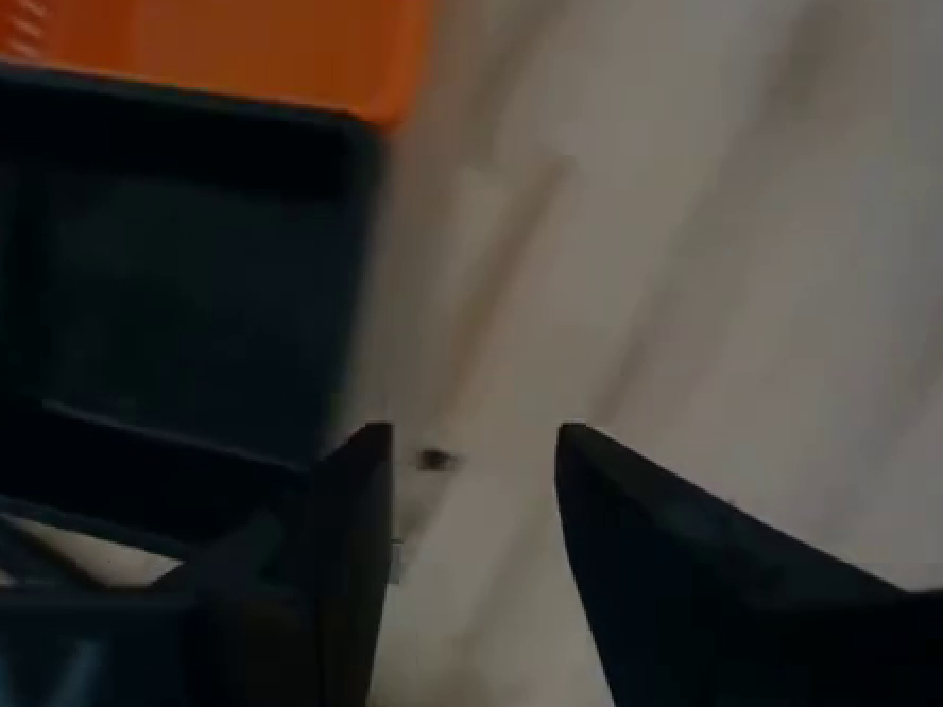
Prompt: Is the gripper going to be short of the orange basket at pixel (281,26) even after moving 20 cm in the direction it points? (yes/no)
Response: yes

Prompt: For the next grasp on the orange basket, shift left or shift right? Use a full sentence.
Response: The lateral correction needed for the orange basket is to the left.

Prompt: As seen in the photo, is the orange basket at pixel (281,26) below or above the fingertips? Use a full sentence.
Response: The orange basket at pixel (281,26) appears above the fingertips in the photo.

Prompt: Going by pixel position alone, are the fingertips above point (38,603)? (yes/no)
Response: Yes.

